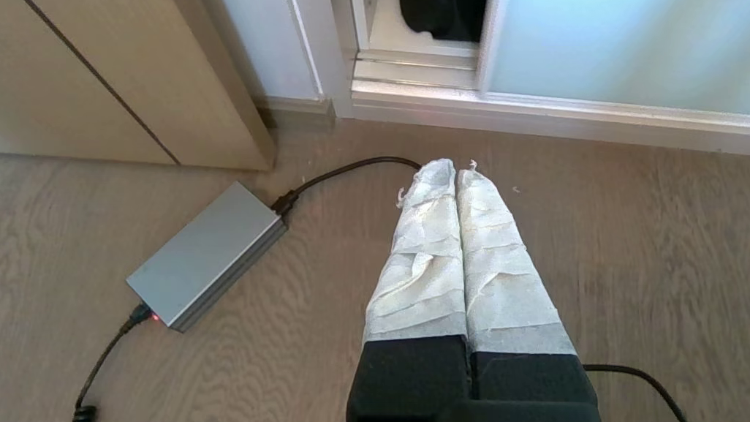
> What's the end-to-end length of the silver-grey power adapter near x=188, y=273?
216mm
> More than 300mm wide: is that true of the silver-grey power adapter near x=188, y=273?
no
